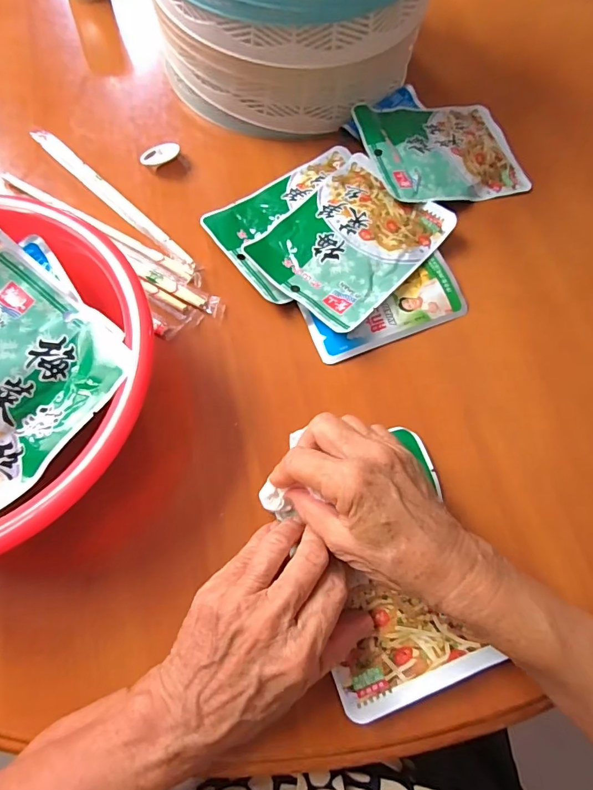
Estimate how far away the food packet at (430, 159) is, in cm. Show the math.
Opposite edges: (353, 109), (531, 187)
True span ≈ 17.7 cm
Apparent span = √((531 - 353)² + (187 - 109)²) = 194 px
Focal length ≈ 440 px
Distance = focal length × true span / apparent span = 440 × 17.7 / 194 = 40.1 cm
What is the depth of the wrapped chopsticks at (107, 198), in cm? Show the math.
Opposite edges: (35, 131), (194, 269)
True span ≈ 18.1 cm
Apparent span = √((194 - 35)² + (269 - 131)²) = 211 px
Distance = focal length × true span / apparent span = 440 × 18.1 / 211 = 37.7 cm
